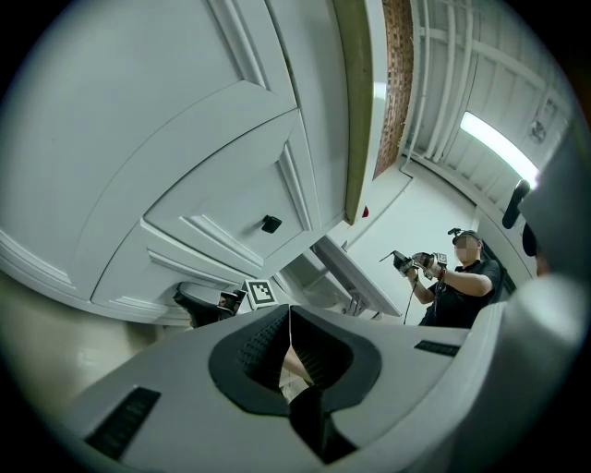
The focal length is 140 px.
[INFO] depth reading for the point at (257, 188): 18.6 centimeters.
[INFO] Distance (the point at (377, 293), the point at (236, 156)): 68.7 centimeters.
[INFO] the point at (375, 271) or the point at (368, 286) in front: The point at (368, 286).
